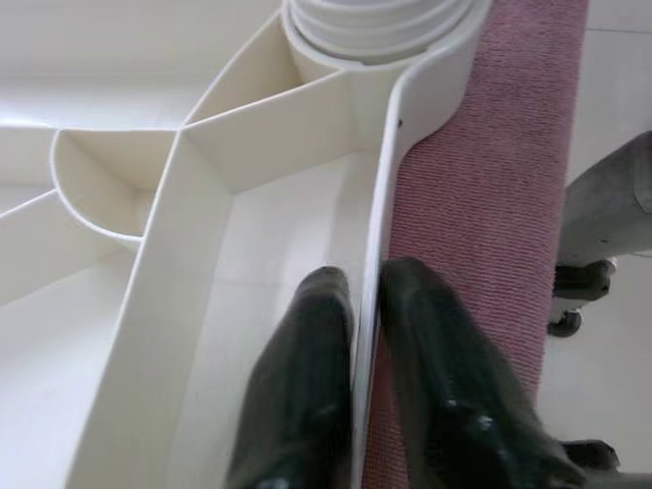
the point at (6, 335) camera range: 6.4 inches.
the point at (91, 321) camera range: 6.2 inches.
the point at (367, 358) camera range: 3.0 inches.
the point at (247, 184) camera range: 6.1 inches.
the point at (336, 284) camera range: 3.2 inches.
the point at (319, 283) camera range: 3.2 inches.
